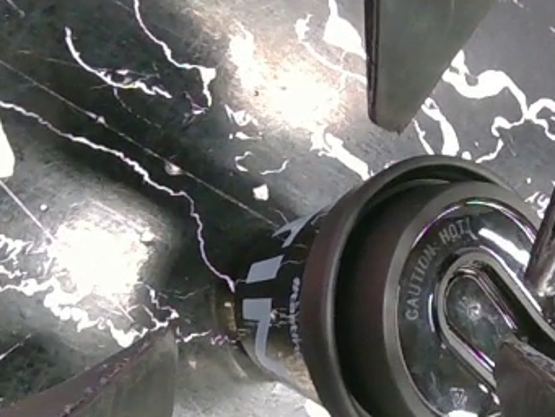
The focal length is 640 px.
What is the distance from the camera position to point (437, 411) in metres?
0.152

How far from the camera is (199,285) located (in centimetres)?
24.3

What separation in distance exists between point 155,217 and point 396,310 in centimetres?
11.7

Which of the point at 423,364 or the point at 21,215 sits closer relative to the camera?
the point at 423,364

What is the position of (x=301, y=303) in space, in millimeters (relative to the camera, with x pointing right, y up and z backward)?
(6, -24, -161)

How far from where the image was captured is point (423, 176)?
17.5 cm

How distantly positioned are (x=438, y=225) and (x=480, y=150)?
166 mm

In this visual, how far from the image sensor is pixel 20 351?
0.704 feet

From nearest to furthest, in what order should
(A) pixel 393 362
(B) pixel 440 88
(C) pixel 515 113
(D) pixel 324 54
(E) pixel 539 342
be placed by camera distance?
1. (A) pixel 393 362
2. (E) pixel 539 342
3. (D) pixel 324 54
4. (B) pixel 440 88
5. (C) pixel 515 113

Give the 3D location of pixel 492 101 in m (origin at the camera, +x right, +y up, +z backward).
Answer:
(0.108, 0.054, -0.317)

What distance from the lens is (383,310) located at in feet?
0.486

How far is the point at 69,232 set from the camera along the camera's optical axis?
226 mm

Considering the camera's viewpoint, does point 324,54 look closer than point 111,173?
No

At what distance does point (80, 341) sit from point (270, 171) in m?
0.096

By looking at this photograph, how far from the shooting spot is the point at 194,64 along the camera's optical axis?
251 millimetres

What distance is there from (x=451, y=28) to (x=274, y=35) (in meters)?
0.104

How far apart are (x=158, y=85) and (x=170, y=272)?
69 millimetres

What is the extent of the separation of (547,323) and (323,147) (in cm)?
13.1

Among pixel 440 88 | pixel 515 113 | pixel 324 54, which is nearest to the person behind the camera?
pixel 324 54

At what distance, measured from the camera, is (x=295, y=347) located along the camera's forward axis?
0.575 ft

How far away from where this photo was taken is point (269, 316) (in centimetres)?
19.8

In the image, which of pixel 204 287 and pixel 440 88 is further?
pixel 440 88

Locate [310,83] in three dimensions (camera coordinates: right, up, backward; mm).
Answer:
(14, 52, -272)
